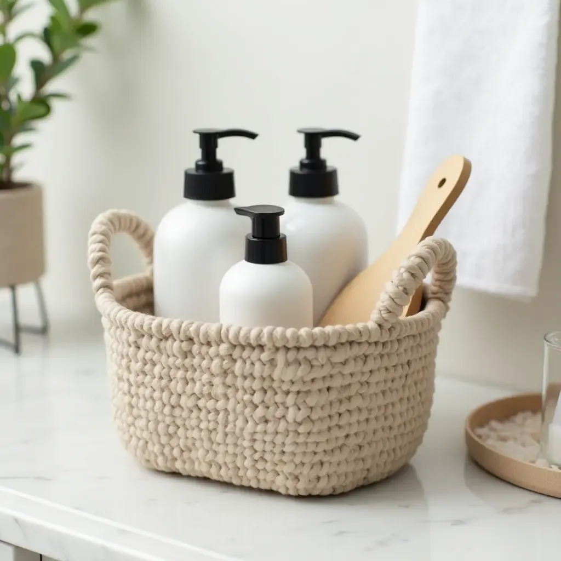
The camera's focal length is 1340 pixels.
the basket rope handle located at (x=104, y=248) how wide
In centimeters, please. Around 5.7 centimeters across.
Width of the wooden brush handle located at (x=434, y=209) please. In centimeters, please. 2.5 centimeters wide.
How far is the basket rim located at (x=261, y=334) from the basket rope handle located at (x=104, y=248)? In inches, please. 7.6 inches
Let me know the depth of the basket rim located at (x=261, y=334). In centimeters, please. It's about 97.8 centimeters away.
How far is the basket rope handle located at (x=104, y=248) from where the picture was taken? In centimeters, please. Estimated at 110.4 centimeters.
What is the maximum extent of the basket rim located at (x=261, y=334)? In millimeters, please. It measures roughly 254 millimeters.
